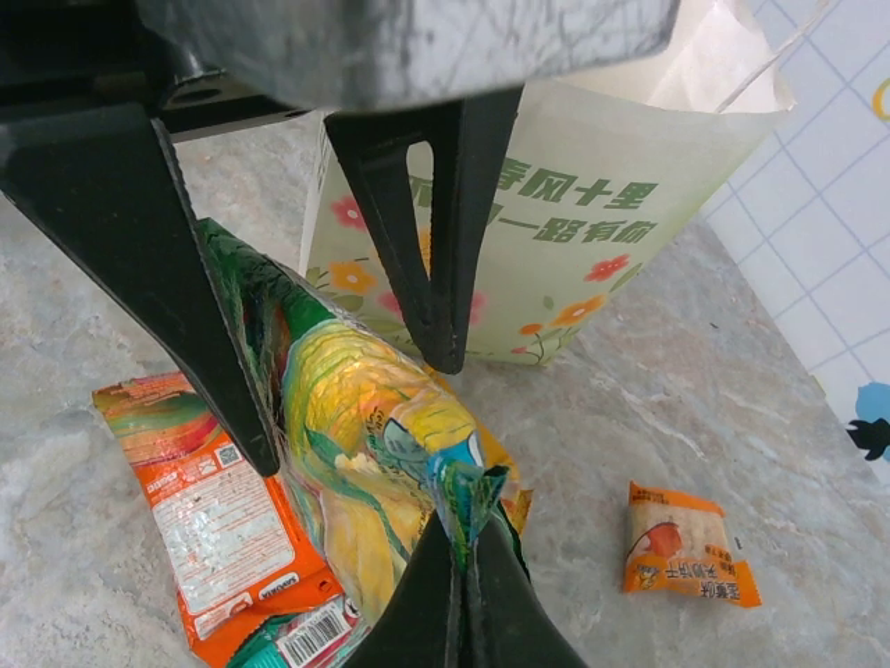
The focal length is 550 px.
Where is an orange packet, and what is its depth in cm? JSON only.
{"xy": [677, 553], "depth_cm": 37.7}
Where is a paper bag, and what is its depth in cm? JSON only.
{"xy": [619, 149], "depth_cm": 22.1}
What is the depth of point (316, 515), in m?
0.13
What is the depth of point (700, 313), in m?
0.56
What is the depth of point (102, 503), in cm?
30.3
